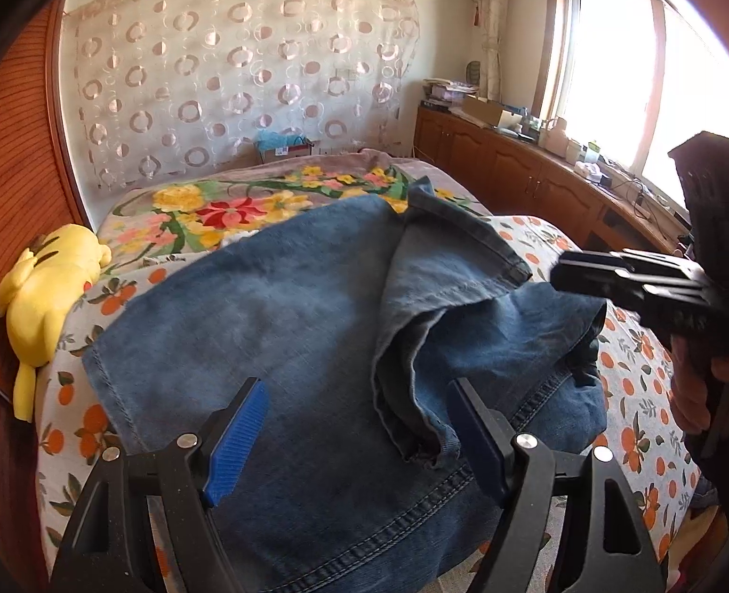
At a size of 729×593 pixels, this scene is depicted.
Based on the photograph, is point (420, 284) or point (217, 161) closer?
point (420, 284)

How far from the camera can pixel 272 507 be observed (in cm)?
9.7

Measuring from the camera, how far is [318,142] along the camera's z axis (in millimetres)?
1708

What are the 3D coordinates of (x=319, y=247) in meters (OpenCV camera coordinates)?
(-0.032, -0.035, 0.205)

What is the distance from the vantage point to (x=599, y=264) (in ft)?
0.36

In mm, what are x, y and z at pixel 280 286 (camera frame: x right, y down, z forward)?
(-54, -7, 181)

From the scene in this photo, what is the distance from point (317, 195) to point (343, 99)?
114.4 cm

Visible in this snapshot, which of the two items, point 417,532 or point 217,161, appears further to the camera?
point 217,161

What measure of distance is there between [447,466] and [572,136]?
1.80 metres

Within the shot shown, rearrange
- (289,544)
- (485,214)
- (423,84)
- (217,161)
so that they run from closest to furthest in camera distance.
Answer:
1. (289,544)
2. (485,214)
3. (217,161)
4. (423,84)

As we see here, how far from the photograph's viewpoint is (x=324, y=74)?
55.45 inches

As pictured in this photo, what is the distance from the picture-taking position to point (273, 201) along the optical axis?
2.839 feet

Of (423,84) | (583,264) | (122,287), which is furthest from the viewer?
(423,84)

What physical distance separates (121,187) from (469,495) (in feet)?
6.88

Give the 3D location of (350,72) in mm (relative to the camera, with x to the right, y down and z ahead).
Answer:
(-78, -1426, 1447)

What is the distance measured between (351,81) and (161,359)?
1963 mm

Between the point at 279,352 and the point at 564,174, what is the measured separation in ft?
4.73

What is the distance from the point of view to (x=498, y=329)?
0.17m

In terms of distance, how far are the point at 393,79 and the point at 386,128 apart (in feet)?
1.24

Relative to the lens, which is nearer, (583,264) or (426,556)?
(426,556)

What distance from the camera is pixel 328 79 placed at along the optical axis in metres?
1.44

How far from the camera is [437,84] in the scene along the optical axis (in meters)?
1.57

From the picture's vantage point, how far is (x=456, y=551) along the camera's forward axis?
93 mm
